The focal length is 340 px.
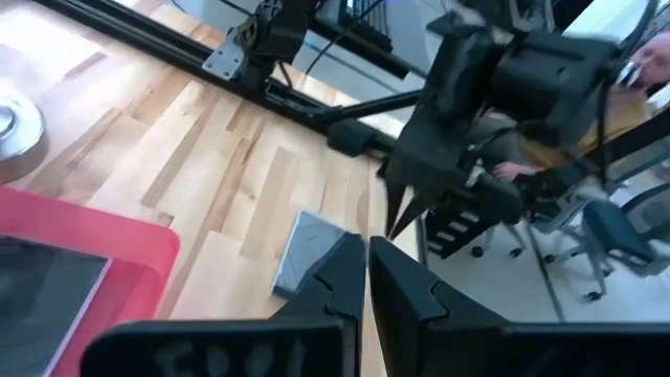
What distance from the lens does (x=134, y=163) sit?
0.426 m

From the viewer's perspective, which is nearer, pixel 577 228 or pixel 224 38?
pixel 224 38

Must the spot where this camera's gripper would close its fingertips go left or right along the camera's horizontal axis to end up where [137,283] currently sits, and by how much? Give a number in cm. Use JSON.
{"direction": "left", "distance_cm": 21.5}

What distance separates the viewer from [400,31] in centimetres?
97.6

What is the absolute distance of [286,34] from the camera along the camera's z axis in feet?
1.668

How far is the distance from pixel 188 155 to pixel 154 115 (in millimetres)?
84

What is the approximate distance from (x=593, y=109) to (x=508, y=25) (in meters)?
0.089

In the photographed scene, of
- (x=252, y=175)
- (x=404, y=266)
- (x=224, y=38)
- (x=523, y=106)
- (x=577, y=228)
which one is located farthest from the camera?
(x=577, y=228)

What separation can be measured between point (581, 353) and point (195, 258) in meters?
0.406

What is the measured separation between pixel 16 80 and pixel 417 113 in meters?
0.495

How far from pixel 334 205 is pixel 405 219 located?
0.215m

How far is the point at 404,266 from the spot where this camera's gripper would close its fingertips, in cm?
2.9

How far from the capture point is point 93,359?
0.117 ft

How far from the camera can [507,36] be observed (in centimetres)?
25.6

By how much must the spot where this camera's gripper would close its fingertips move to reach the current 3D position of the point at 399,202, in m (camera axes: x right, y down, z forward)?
(0.051, -0.008, 0.228)

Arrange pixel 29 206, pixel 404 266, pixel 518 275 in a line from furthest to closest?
pixel 518 275 > pixel 29 206 > pixel 404 266

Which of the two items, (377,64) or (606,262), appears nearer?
(377,64)

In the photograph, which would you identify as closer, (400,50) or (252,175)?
(252,175)

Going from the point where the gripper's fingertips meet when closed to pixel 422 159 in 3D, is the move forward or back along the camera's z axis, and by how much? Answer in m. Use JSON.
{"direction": "forward", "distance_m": 0.145}

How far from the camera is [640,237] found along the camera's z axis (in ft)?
7.161

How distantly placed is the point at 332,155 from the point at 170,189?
28.5 centimetres

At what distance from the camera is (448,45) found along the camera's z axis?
28.0cm

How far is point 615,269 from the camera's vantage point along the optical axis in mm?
2714

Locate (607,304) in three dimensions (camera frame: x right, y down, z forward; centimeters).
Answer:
(189.2, 79.0, 235.0)

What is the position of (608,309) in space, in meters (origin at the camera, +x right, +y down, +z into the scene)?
(1.866, 0.813, 2.310)

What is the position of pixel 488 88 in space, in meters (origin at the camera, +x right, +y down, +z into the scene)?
(0.123, -0.084, 0.275)

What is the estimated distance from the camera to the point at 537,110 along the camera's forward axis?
0.243 m
